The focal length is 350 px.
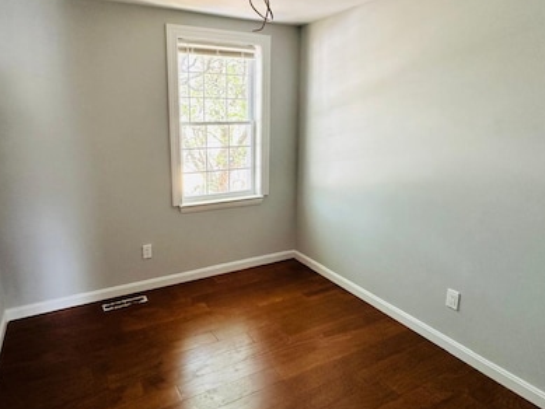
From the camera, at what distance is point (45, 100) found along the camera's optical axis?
2273mm

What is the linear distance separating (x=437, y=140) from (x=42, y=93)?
263 cm

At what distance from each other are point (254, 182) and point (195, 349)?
165 centimetres

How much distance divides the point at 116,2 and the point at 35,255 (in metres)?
1.94

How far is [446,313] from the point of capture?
242 cm

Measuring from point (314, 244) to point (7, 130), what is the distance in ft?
8.79

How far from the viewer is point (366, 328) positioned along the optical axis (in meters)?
2.62

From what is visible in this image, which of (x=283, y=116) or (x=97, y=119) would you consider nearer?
(x=97, y=119)

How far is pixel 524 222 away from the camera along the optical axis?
1.97 m

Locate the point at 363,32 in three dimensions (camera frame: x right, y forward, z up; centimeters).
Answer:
(67, 265, 130)

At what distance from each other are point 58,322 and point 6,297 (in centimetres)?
42

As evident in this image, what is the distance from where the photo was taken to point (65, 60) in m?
2.28

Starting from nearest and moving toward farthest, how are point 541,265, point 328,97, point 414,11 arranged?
point 541,265 → point 414,11 → point 328,97

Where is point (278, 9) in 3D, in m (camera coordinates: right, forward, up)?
(0.03, 2.66, 1.52)

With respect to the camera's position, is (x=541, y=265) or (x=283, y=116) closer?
(x=541, y=265)

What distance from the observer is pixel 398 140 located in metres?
2.53

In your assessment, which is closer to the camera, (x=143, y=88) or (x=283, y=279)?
(x=143, y=88)

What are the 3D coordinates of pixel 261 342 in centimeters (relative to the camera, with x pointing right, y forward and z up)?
(-9, 240, -90)

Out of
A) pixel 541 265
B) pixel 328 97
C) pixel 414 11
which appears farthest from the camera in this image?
pixel 328 97

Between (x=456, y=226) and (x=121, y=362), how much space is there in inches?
86.6

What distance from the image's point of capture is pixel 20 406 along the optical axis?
69.8 inches

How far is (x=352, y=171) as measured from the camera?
2.95 m

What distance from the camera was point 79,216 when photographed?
101 inches
